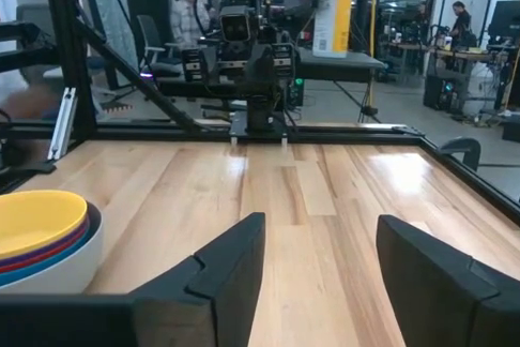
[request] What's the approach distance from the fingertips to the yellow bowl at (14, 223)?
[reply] 21.2 centimeters
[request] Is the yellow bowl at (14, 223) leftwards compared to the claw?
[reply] yep
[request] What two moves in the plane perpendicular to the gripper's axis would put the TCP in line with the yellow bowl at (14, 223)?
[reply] left: 30.0 centimeters; down: 12.2 centimeters
